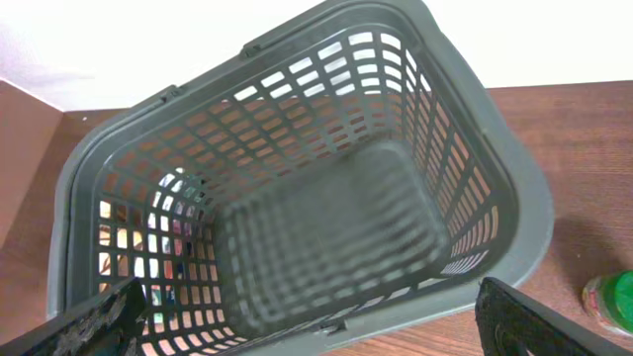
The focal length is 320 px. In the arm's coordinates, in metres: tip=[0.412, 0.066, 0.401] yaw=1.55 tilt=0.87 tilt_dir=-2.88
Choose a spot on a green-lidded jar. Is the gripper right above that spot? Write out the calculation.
Green-lidded jar: pixel (607, 292)
Going straight down, the gripper lands at: (378, 304)
Offset right in the image ≈ 0.214 m
Offset up in the image ≈ 0.015 m
Image right, in the arm's axes = (cos(yaw), sin(yaw)) = (cos(1.55), sin(1.55)) = (0.021, 1.000)
Image up, in the arm's axes = (-sin(yaw), cos(yaw)) = (-1.000, 0.021)
Move = offset right · image right + offset up · image up = 0.214 · (0.021, 1.000) + 0.015 · (-1.000, 0.021) = (-0.011, 0.214) m
New position = tip + move = (0.412, 0.066) + (-0.011, 0.214) = (0.401, 0.280) m
Distance to move = √((-0.011)² + 0.214²) = 0.214 m
Lined up (within 0.02 m)? 0.214 ≥ 0.02, so no
